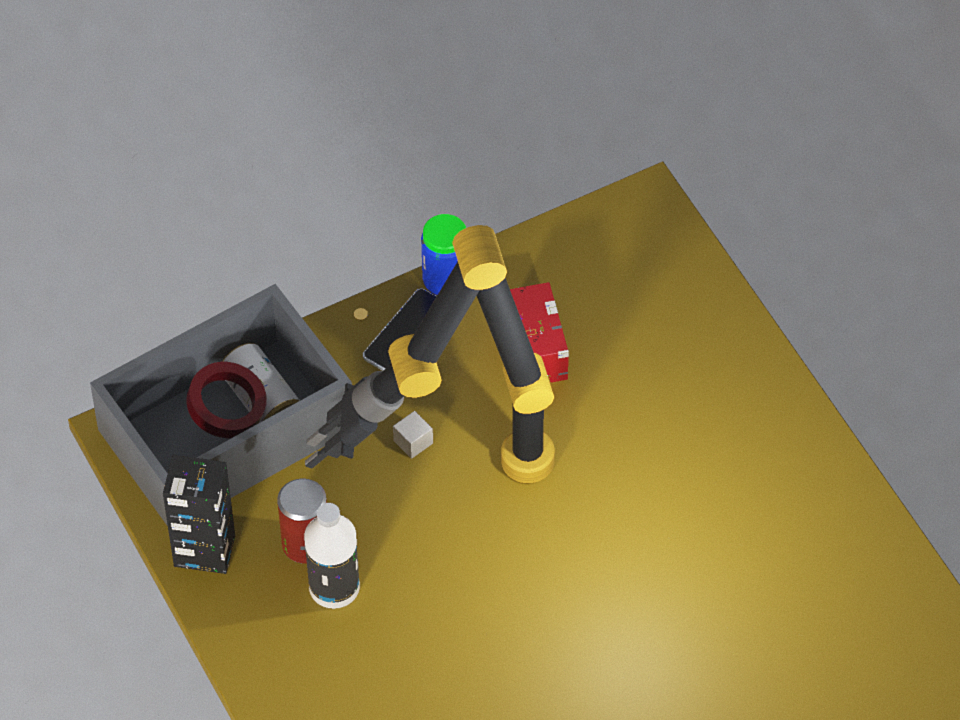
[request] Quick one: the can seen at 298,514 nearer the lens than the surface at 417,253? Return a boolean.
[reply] True
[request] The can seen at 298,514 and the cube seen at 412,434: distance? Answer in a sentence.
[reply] The distance is about 0.25m.
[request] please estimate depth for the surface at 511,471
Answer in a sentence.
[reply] The camera is 5.03m from the surface at 511,471.
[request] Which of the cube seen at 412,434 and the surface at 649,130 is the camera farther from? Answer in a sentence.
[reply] The surface at 649,130 is further away.
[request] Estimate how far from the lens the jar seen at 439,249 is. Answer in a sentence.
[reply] It's roughly 5.12m from the lens.
